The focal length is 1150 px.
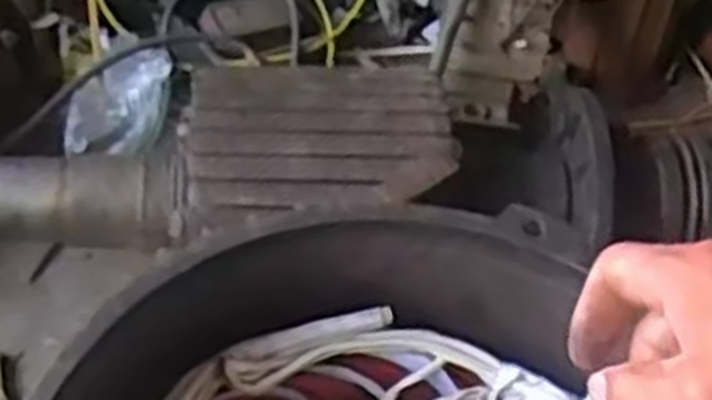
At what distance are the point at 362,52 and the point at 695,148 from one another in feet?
1.441

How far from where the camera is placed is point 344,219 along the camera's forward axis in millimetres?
574

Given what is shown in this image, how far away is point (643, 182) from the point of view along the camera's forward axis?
3.334 ft

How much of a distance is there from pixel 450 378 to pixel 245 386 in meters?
0.113

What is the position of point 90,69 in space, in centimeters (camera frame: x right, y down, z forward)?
(-27.3, -13.4, 118.2)

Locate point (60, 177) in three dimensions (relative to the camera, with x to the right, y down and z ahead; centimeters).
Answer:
(-25.4, -1.9, 98.1)

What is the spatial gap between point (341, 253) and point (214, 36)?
70.7 cm

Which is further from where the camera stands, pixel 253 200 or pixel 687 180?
pixel 687 180

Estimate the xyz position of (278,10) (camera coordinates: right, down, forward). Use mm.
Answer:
(-84, -206, 1260)

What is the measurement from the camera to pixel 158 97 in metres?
1.176

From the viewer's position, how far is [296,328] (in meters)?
0.597

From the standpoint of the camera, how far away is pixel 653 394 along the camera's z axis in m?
0.405

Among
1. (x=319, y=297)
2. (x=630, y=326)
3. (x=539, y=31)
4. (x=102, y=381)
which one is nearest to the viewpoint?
(x=630, y=326)

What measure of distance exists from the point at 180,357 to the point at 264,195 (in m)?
0.368

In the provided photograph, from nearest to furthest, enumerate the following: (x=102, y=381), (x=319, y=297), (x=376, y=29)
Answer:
(x=102, y=381) < (x=319, y=297) < (x=376, y=29)

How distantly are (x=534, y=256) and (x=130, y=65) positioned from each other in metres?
0.699

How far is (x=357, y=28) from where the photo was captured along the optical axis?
4.391 feet

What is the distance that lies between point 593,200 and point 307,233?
454 millimetres

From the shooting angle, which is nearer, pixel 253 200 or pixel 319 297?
pixel 319 297

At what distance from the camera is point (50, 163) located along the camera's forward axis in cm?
99.1

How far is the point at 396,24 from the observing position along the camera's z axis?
4.617 feet

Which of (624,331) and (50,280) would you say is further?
(50,280)

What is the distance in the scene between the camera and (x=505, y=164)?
3.407ft
